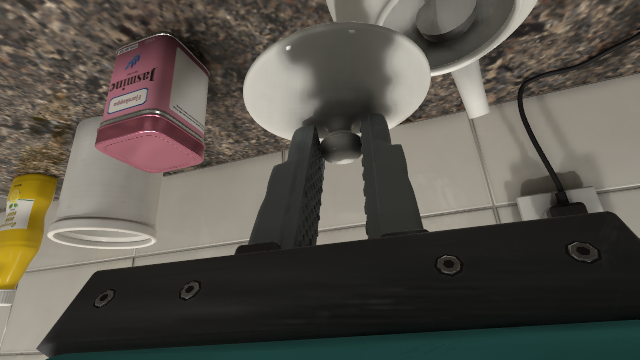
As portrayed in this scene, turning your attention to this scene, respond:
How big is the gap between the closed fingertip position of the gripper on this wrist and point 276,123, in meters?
0.033

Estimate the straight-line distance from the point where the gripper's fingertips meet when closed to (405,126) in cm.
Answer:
39.2

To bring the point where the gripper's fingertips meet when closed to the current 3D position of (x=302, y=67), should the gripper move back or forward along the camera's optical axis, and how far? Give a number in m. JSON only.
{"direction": "back", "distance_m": 0.026}

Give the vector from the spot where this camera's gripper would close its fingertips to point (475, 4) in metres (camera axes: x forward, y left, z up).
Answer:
(0.103, -0.110, 0.117)

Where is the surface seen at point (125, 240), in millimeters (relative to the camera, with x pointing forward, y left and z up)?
(502, 296, -92)

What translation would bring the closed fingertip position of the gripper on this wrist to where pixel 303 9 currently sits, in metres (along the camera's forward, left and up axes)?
(0.165, 0.026, 0.145)

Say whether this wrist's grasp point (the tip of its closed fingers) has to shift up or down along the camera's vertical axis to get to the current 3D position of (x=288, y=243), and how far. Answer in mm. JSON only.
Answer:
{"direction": "down", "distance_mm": 36}

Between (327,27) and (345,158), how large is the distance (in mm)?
53

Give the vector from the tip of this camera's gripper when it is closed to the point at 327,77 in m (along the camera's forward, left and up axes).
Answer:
(-0.024, 0.007, 0.021)

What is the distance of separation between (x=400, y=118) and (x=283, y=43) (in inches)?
2.87

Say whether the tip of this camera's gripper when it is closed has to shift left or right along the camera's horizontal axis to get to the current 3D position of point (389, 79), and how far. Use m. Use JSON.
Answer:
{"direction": "right", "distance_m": 0.018}

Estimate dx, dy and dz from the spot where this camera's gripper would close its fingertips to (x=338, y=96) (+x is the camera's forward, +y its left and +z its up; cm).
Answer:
(-1.7, 0.2, 1.5)

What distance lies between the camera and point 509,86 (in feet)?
1.472

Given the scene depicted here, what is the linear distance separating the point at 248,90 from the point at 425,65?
0.246 feet

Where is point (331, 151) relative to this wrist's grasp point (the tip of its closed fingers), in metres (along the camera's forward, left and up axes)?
(-0.013, 0.005, -0.007)

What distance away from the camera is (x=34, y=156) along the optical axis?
54.8 centimetres

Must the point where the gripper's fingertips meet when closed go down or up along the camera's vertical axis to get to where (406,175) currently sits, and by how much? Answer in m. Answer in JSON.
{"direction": "down", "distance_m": 0.017}

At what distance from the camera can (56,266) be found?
26.09 inches

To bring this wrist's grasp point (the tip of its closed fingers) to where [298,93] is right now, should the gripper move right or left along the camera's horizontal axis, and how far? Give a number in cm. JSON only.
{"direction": "left", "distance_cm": 1.9}

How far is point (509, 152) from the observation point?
453 millimetres
